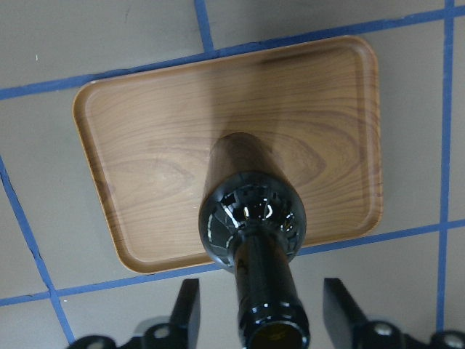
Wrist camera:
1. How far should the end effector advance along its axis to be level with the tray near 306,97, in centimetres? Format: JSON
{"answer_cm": 20.3}
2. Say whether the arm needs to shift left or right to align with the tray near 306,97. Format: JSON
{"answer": "right"}
